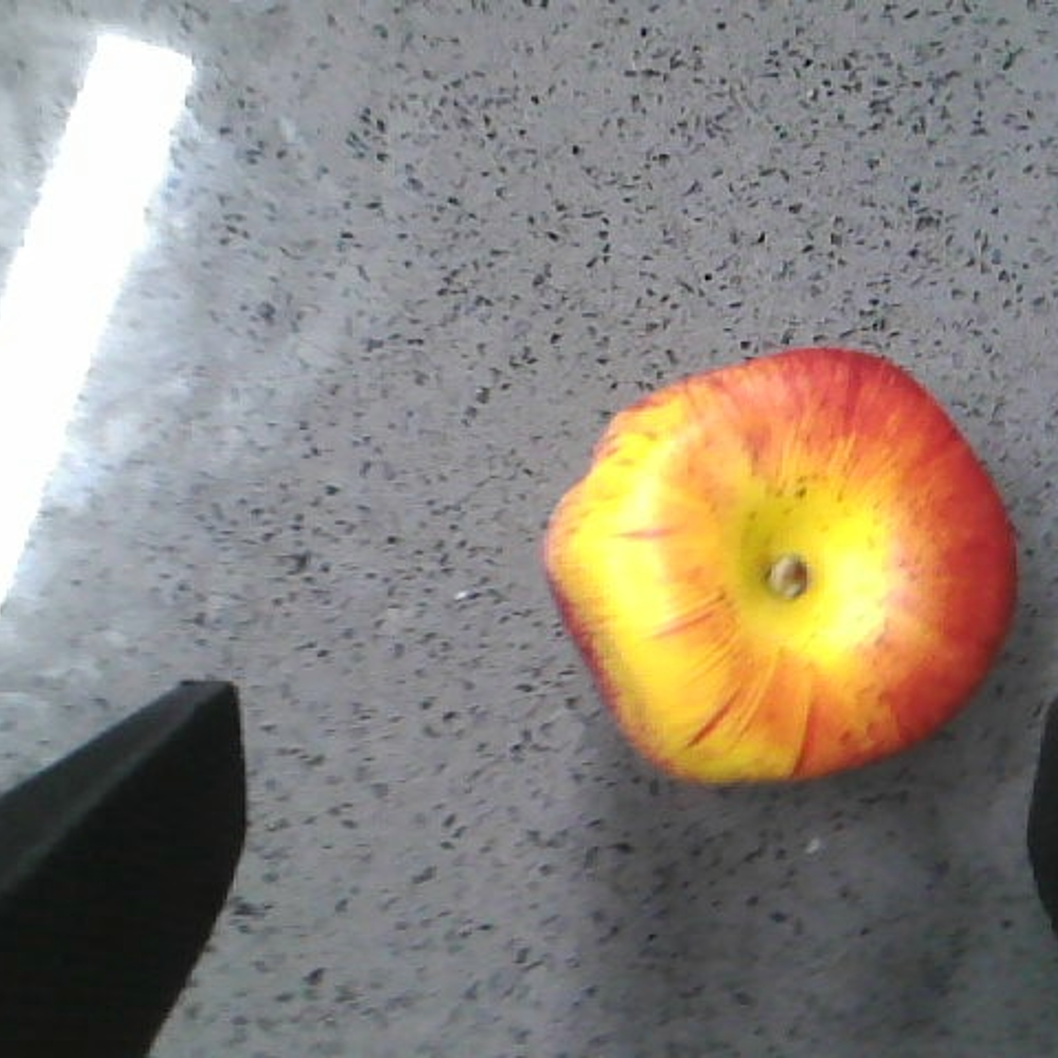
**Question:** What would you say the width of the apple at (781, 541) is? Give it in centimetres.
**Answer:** The span of the apple at (781, 541) from edge to edge is 6.5 cm.

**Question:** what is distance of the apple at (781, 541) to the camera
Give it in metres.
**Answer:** Relative to the camera, the apple at (781, 541) sits at a depth of 0.156 m.

